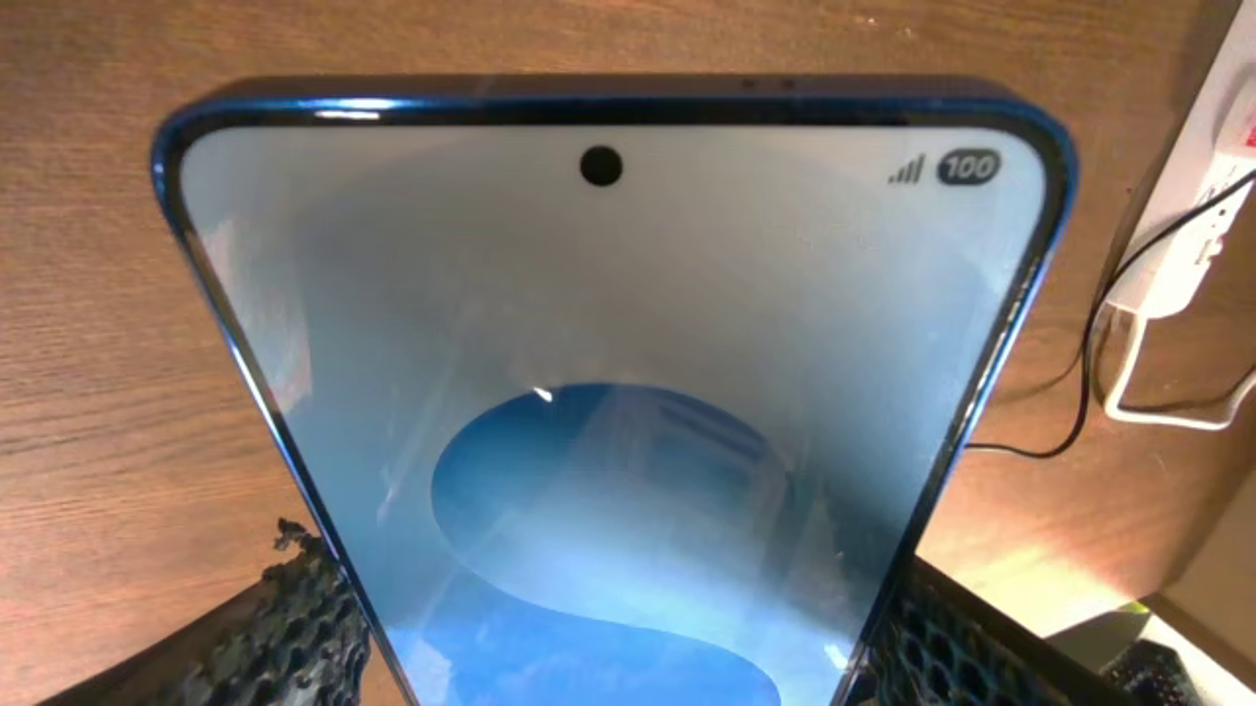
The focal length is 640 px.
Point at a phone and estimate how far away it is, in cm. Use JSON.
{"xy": [621, 304], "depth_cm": 6.3}
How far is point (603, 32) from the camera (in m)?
0.231
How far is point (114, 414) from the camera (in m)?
0.224
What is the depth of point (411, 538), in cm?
8.3
